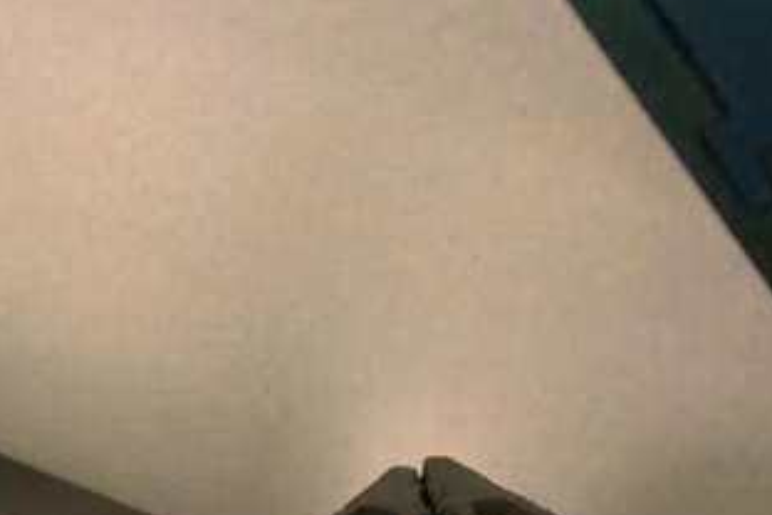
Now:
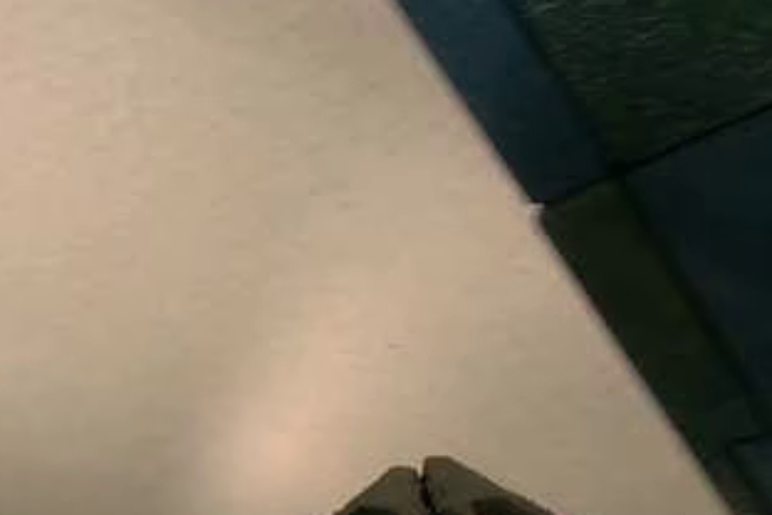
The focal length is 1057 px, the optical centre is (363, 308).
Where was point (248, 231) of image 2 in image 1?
[352, 161]
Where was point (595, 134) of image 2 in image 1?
out of view
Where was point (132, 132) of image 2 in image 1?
[259, 81]
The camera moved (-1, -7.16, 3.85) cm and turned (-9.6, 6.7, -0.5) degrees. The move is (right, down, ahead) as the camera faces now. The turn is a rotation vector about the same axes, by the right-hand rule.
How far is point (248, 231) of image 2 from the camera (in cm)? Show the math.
Same point in image 1: (352, 161)
Lens distortion: small
Corrected for the turn = (352, 161) rotated by (9.6, -6.7, 0.5) degrees = (227, -29)
Parallax in y = -29 − 231 = -260 px
Pixels from centre = -29 − 308 = -337 px
Depth = (focal length × move down − pixels from centre × move ahead) / parallax = (1057 × (-7.16) − (-337) × 3.85) / (-260) = (-7568.12 − (-1297.45)) / (-260) = -6270.67 / (-260) = 24.1 cm
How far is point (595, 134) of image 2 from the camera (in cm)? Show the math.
Same point in image 1: out of view, so can't triangulate
Depth by eye ≈ 10.8 cm
